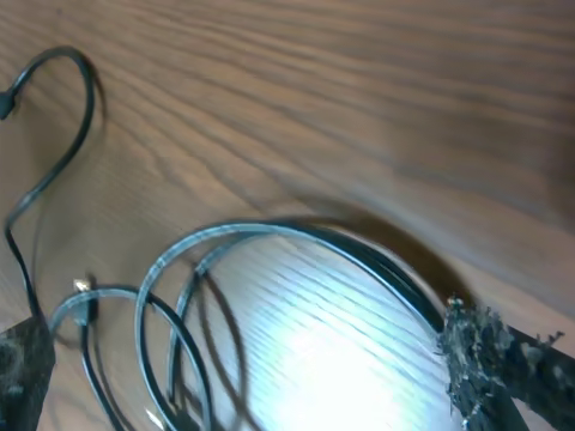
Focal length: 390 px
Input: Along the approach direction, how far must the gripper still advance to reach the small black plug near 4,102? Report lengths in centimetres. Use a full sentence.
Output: The gripper's remaining advance to be level with the small black plug near 4,102 is 27.1 centimetres.
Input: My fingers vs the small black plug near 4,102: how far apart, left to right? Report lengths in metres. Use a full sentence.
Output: I need to move sideways to line up with the small black plug near 4,102, and the move is 0.203 metres to the left.
